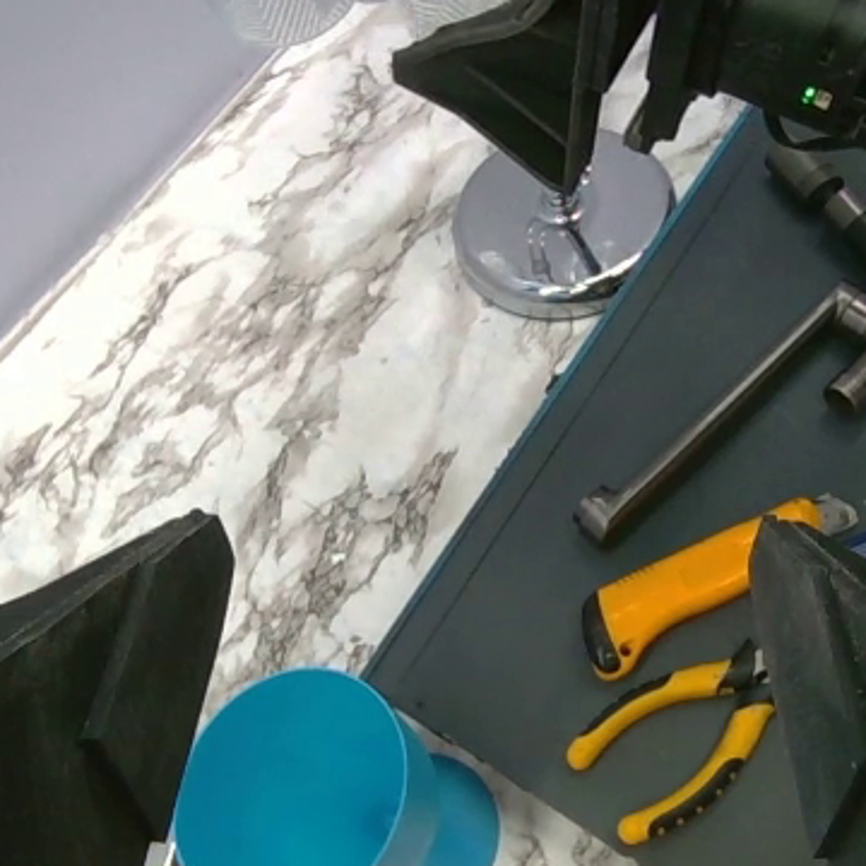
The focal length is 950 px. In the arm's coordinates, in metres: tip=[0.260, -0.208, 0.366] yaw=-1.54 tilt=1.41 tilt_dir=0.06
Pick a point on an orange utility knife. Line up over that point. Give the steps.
Orange utility knife: at (684, 585)
Going straight down, the gripper lands at: (630, 816)
Error right in the image ~ 0.031 m
Error up in the image ~ 0.097 m
Image right, in the arm's axes = (cos(yaw), sin(yaw)) = (cos(-1.54), sin(-1.54)) = (0.031, -1.000)
Image up, in the arm's axes = (-sin(yaw), cos(yaw)) = (1.000, 0.031)
Move = error right * image right + error up * image up = 0.031 * (0.031, -1.000) + 0.097 * (1.000, 0.031) = (0.098, -0.028) m
Target = tip + move = (0.260, -0.208) + (0.098, -0.028) = (0.358, -0.236) m
Distance to move = sqrt(0.098**2 + (-0.028)**2) = 0.102 m
Lined up before moving (within 0.02 m)? 0.102 >= 0.02, so no
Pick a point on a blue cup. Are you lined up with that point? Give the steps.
Blue cup: at (316, 809)
Going straight down, the gripper lands at: (630, 816)
Error right in the image ~ -0.127 m
Error up in the image ~ 0.001 m
Image right, in the arm's axes = (cos(yaw), sin(yaw)) = (cos(-1.54), sin(-1.54)) = (0.031, -1.000)
Image up, in the arm's axes = (-sin(yaw), cos(yaw)) = (1.000, 0.031)
Move = error right * image right + error up * image up = -0.127 * (0.031, -1.000) + 0.001 * (1.000, 0.031) = (-0.003, 0.127) m
Target = tip + move = (0.260, -0.208) + (-0.003, 0.127) = (0.257, -0.081) m
Distance to move = sqrt((-0.003)**2 + 0.127**2) = 0.127 m
Lined up (within 0.02 m)? 0.127 >= 0.02, so no
